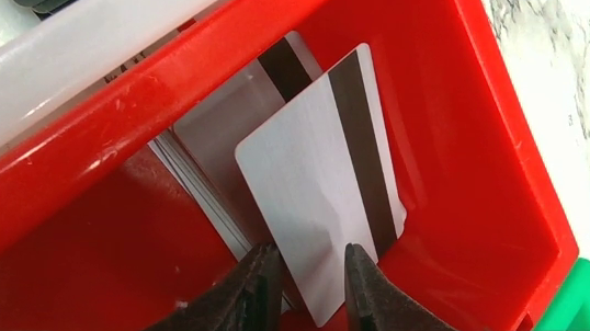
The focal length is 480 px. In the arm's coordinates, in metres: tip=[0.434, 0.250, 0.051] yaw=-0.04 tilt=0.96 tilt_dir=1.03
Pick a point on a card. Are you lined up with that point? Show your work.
Card: pixel (314, 156)
Where the gripper would land if lowered vertically: (302, 250)
Gap right in the picture ~ 0.000 m
Gap up in the picture ~ 0.030 m
Picture right, in the arm's axes = (cos(yaw), sin(yaw)) = (cos(-0.04), sin(-0.04)) = (0.999, -0.040)
Picture up, in the arm's axes = (-sin(yaw), cos(yaw)) = (0.040, 0.999)
Move = gap right * picture right + gap up * picture up = 0.000 * (0.999, -0.040) + 0.030 * (0.040, 0.999) = (0.001, 0.030) m
Goal = tip + move = (0.434, 0.250) + (0.001, 0.030) = (0.435, 0.280) m
Distance to move = sqrt(0.001**2 + 0.030**2) = 0.030 m
Lined up (within 0.02 m)? 0.030 >= 0.02, so no
